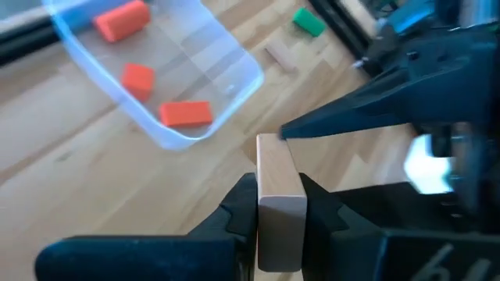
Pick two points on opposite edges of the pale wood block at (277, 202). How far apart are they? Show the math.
Physical size ≈ 1.5 cm
Opposite edges: (258, 203), (307, 202)
Size in pixels = √((307 − 258)² + (203 − 202)²) = 49 px
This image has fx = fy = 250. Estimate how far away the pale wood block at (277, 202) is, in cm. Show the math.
Depth = focal length × physical size / size in pixels = 250 × 1.5 / 49 = 7.7 cm
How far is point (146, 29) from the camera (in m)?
0.341
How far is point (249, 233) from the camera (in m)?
0.061
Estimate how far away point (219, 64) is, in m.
0.381
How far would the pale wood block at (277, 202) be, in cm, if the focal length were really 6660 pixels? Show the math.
Depth = focal length × physical size / size in pixels = 6660 × 1.5 / 49 = 203.9 cm
